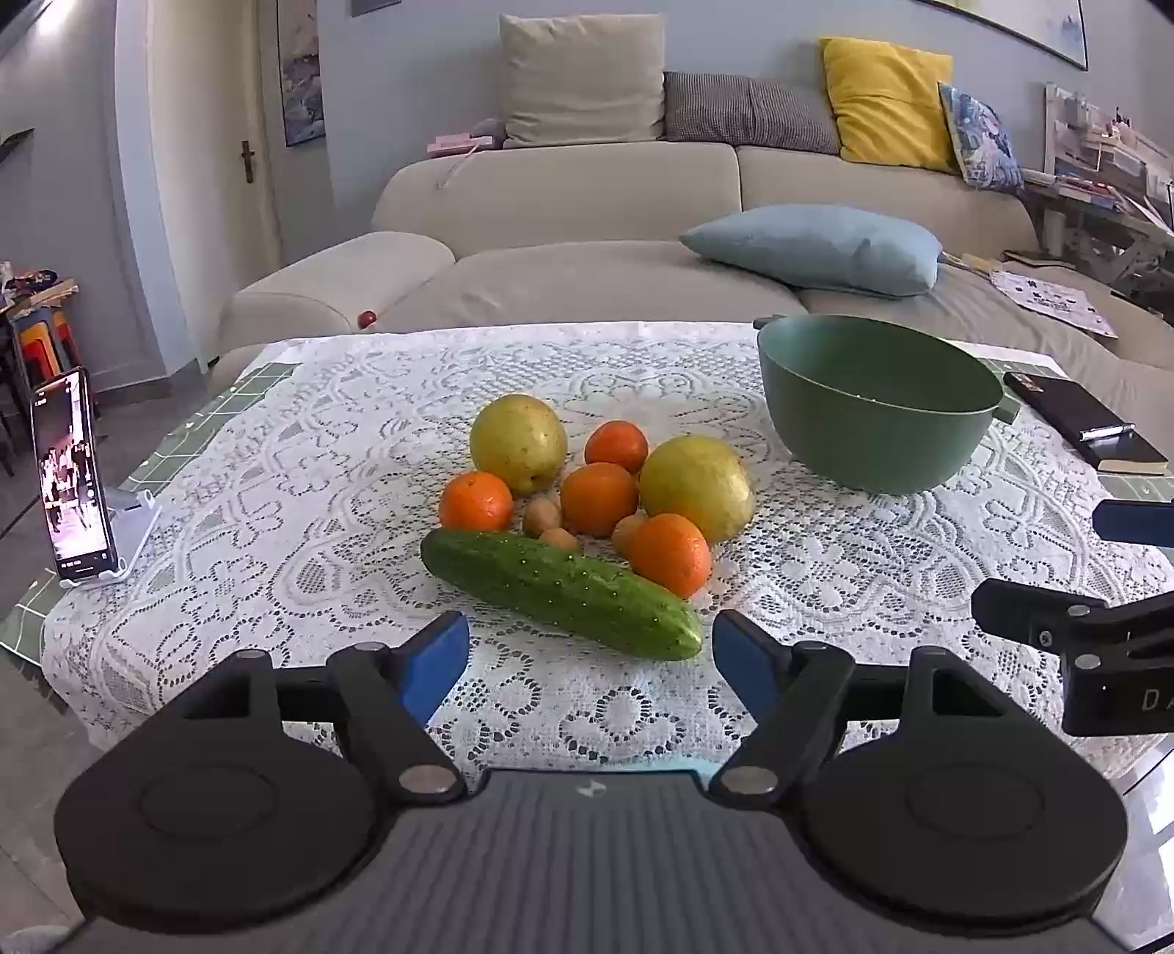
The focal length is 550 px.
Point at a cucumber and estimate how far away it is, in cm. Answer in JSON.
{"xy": [588, 597], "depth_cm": 25.0}
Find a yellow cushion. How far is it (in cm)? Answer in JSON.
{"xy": [882, 87], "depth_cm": 105.0}
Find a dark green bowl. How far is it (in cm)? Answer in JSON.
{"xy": [886, 409], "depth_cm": 28.8}
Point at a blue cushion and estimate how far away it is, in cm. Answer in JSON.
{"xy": [805, 246], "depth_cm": 79.9}
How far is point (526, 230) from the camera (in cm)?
129.2
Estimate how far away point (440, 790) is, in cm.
5.8
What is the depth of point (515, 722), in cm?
23.0
